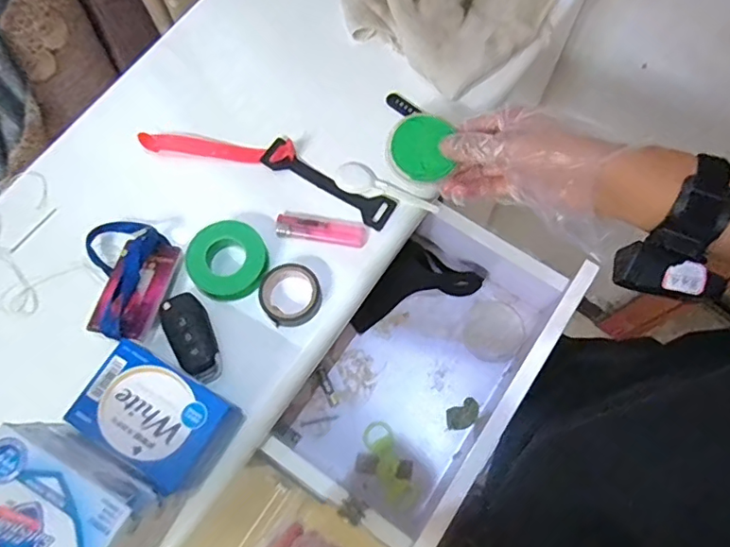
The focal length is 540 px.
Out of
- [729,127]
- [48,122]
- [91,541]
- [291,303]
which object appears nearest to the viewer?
[91,541]

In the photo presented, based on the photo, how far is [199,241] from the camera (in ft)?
1.529

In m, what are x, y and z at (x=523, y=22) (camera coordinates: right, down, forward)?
(0.160, -0.253, 0.538)

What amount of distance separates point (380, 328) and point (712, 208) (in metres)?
0.334

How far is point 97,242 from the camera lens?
1.617 feet

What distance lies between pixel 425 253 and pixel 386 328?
92 mm

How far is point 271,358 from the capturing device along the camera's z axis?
1.503ft

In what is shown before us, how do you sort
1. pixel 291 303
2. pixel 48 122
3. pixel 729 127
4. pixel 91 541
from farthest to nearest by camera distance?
pixel 48 122
pixel 729 127
pixel 291 303
pixel 91 541

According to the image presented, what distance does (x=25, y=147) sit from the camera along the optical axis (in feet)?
3.933

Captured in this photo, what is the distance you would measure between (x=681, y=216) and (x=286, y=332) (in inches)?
12.37

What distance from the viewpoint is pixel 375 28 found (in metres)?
0.553

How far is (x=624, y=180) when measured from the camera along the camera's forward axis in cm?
37.1

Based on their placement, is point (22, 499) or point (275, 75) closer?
point (22, 499)

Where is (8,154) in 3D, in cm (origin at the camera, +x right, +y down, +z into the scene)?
(-75.3, -25.2, 118.8)

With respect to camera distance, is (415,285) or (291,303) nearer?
(291,303)

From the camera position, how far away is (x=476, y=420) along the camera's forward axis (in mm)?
539

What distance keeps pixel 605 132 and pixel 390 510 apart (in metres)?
0.673

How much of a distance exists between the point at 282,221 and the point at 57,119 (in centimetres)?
103.5

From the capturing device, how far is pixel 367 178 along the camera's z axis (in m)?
0.504

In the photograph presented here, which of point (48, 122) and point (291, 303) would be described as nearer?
point (291, 303)

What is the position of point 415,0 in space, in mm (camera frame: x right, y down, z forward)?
(49, -261, 516)

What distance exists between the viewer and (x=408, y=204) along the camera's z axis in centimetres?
49.5

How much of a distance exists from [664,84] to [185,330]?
0.730 meters
